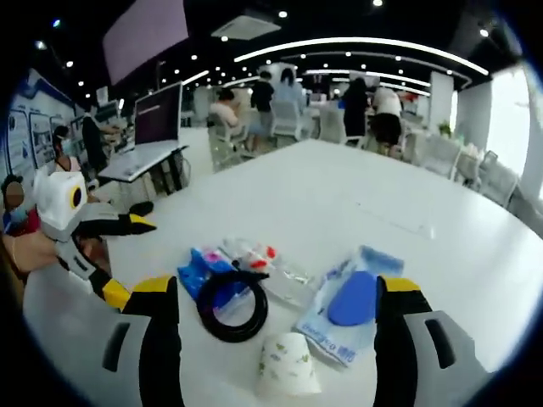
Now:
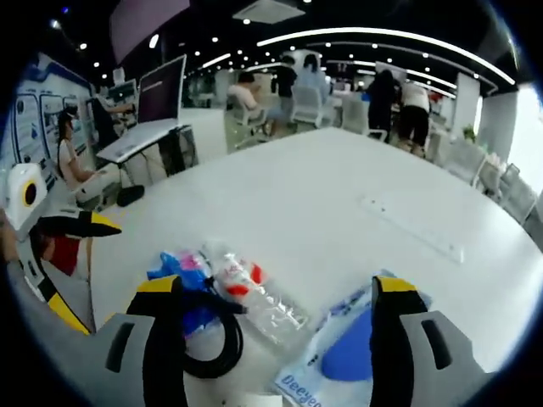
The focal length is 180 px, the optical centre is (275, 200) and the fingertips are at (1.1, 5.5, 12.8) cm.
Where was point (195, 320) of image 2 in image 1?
[227, 294]
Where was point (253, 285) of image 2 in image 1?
[270, 259]
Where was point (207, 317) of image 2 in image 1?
[240, 287]
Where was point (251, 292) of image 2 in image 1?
[268, 265]
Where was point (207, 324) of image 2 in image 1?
[239, 293]
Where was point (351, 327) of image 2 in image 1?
[344, 286]
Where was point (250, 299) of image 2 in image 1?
[269, 270]
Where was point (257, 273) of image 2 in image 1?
[271, 252]
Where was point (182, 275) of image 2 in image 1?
[209, 265]
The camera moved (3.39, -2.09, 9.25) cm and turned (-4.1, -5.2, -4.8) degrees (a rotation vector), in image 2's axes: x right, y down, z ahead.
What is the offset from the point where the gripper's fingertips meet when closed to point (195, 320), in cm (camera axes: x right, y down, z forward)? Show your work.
Match in image 1: (227, 294)
Lens distortion: too large to triangulate
Estimated depth ≈ 15.1 cm
Right of the camera ≈ -8.8 cm
Down from the camera ≈ 13.3 cm
Offset = (right, down, depth) - fingertips = (-8.8, 13.3, 15.1) - (1.1, 5.5, 12.8) = (-9.9, 7.8, 2.3) cm
If I closed now, would that point be between the fingertips? no
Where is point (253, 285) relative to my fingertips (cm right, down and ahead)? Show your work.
Match in image 1: (270, 259)
Lens distortion: too large to triangulate
Estimated depth ≈ 17.3 cm
Right of the camera ≈ -2.3 cm
Down from the camera ≈ 8.9 cm
Offset = (right, down, depth) - fingertips = (-2.3, 8.9, 17.3) - (1.1, 5.5, 12.8) = (-3.4, 3.4, 4.5) cm
If I closed now, would that point be between the fingertips? no
